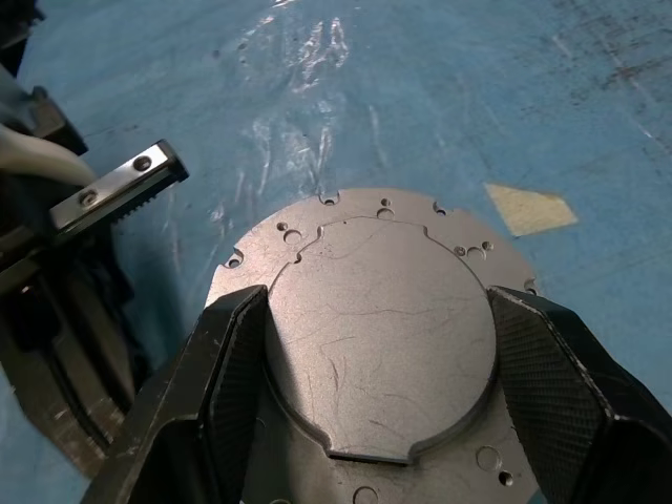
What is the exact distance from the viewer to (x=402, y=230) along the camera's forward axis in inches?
4.37

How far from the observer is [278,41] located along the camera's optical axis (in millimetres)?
258

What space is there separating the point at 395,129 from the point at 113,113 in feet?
0.60

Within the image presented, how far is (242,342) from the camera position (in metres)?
0.08

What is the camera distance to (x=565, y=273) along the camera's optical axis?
14.8cm

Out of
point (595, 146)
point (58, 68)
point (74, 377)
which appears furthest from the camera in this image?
point (58, 68)

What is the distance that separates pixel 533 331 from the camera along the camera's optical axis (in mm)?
81

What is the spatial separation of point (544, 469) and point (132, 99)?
28.7 centimetres

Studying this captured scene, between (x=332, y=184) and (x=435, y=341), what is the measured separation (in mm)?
113

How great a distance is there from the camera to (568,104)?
184 mm

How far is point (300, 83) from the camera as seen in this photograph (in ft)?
0.76

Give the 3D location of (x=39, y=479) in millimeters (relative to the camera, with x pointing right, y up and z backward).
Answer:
(-111, -86, -156)

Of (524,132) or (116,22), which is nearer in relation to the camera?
(524,132)

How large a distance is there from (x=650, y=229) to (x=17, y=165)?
213 mm

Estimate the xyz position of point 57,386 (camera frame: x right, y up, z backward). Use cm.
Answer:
(-7.4, -3.6, -11.1)

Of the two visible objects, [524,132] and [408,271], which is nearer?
[408,271]

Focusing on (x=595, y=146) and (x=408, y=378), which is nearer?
(x=408, y=378)

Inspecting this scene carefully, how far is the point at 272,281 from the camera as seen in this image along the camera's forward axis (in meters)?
0.11

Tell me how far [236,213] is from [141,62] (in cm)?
17.0

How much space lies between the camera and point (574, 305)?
14.2cm

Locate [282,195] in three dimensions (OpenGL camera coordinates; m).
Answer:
(-0.023, 0.027, -0.195)

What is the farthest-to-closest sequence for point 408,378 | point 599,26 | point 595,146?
point 599,26
point 595,146
point 408,378

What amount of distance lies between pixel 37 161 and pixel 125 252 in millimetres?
78
